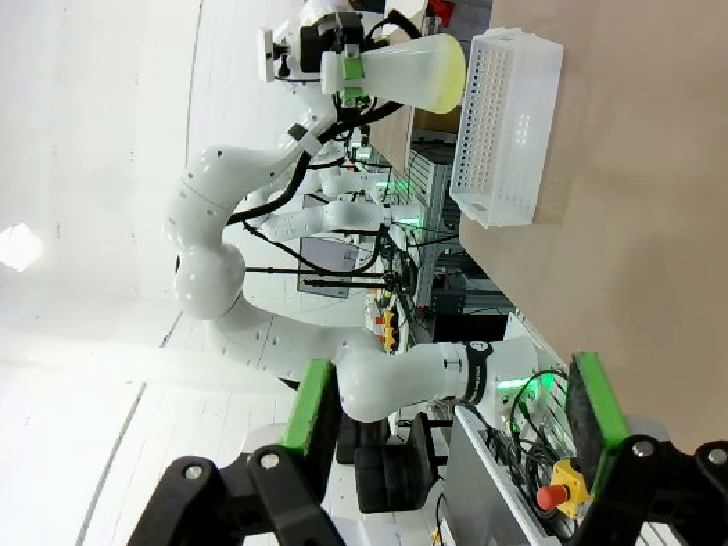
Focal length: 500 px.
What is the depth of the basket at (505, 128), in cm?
69.3
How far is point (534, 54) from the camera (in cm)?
63.6
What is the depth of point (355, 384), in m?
0.82
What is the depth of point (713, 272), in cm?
38.6
